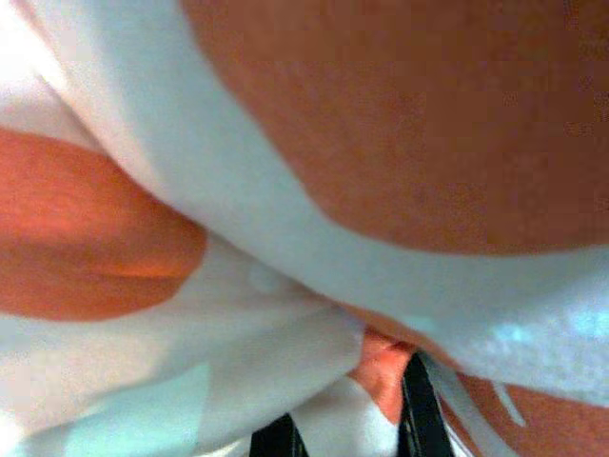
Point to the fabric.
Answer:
(313,287)

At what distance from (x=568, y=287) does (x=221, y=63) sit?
2.72 inches

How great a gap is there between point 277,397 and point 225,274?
2.3 cm

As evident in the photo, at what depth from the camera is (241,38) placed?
6.2 centimetres

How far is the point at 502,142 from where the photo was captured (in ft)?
0.20

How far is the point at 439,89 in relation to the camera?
6.0 centimetres

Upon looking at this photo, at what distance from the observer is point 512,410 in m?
0.07

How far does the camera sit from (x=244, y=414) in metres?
0.06

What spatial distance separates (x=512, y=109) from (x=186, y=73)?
5.3cm

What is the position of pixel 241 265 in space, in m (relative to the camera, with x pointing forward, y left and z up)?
(0.069, 0.011, -0.007)

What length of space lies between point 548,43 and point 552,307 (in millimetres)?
42

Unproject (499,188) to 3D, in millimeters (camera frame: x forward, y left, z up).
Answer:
(63, -32, 7)

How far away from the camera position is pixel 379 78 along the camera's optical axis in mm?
62

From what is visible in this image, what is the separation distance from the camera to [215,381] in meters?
0.07

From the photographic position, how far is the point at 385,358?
2.94 inches
